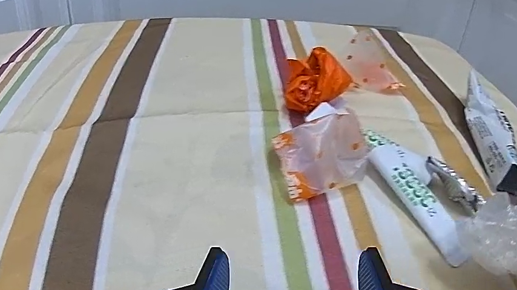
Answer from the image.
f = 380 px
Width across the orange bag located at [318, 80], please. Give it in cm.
Roughly 4.8cm.
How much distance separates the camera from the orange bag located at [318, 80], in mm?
Roughly 269mm.
